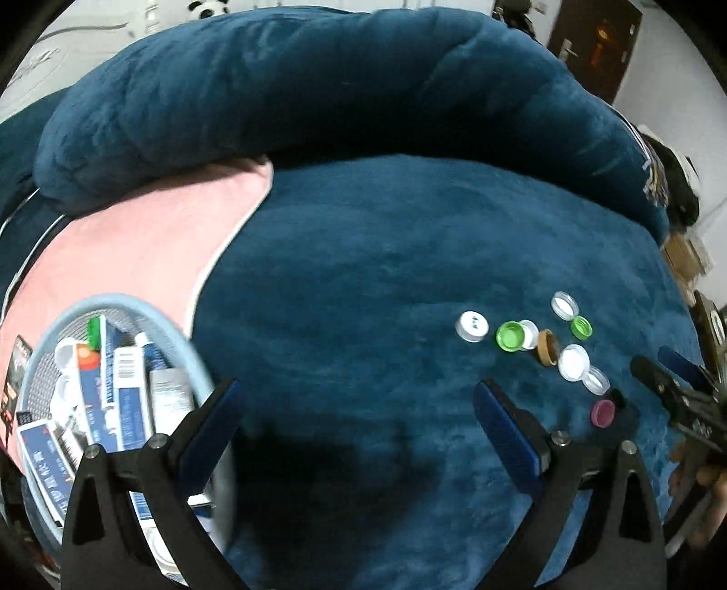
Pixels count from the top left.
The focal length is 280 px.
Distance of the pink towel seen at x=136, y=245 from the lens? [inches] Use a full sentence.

The depth of the pink towel seen at x=136, y=245 is 11.6 in.

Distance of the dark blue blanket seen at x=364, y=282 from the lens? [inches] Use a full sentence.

The depth of the dark blue blanket seen at x=364, y=282 is 11.6 in.

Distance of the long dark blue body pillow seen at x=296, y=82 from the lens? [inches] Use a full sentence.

The depth of the long dark blue body pillow seen at x=296, y=82 is 11.0 in.

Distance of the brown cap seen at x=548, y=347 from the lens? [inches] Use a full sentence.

The depth of the brown cap seen at x=548, y=347 is 9.5 in.

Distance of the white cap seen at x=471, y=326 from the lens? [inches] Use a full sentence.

The depth of the white cap seen at x=471, y=326 is 10.1 in.

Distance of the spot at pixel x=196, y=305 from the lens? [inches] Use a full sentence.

The depth of the spot at pixel x=196, y=305 is 10.0 in.

